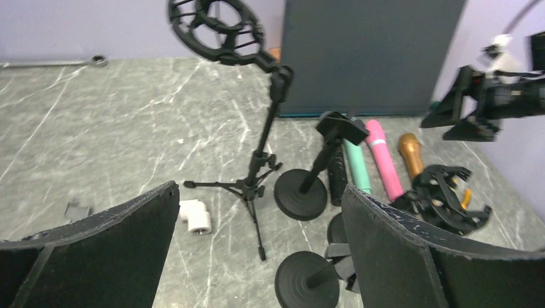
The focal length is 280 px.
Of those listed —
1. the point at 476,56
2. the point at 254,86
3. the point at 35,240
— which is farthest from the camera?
the point at 476,56

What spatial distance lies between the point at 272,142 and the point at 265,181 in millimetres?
103

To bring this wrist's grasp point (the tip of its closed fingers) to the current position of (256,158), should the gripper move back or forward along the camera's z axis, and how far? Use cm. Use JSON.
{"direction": "forward", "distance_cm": 24.8}

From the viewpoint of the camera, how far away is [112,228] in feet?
0.282

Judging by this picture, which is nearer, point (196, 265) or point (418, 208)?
point (418, 208)

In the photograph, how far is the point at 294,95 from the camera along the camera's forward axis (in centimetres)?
63.0

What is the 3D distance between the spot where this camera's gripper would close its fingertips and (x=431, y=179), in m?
0.339

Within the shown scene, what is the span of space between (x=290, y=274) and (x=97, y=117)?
48.3 cm

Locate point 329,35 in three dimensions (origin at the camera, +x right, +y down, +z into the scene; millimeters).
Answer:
(122, -255, 587)

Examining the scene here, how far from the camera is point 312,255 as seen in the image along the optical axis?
0.483 m

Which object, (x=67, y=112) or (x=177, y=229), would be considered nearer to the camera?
(x=177, y=229)

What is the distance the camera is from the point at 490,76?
459 millimetres

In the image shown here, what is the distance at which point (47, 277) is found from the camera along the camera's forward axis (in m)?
0.061

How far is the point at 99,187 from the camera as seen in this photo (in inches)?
18.91

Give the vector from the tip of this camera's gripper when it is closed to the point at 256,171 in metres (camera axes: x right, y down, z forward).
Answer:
(-0.018, 0.007, 0.281)

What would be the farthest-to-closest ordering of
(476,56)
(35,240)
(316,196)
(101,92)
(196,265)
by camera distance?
1. (476,56)
2. (101,92)
3. (316,196)
4. (196,265)
5. (35,240)

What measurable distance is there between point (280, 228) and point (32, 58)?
2.131ft

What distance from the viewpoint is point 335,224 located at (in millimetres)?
527

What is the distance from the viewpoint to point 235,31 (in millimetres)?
254

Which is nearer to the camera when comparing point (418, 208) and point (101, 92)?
point (418, 208)

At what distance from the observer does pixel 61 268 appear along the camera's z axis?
6.5 cm

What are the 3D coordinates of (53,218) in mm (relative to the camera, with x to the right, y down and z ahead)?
(-347, 100, 436)

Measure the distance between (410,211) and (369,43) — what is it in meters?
0.412

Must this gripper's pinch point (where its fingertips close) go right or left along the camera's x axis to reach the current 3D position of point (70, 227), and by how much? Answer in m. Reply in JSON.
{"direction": "left", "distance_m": 0.056}

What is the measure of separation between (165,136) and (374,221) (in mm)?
535

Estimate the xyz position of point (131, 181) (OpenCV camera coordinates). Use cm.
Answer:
(-25.3, 4.6, 49.8)
